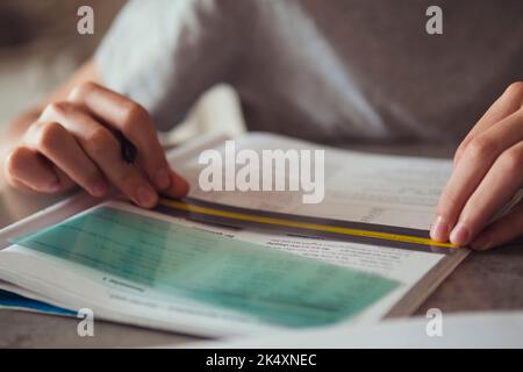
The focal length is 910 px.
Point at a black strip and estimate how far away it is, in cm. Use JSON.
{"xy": [303, 230], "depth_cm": 50.5}
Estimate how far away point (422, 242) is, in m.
0.484
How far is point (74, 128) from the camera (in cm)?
56.6
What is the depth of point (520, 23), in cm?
73.0
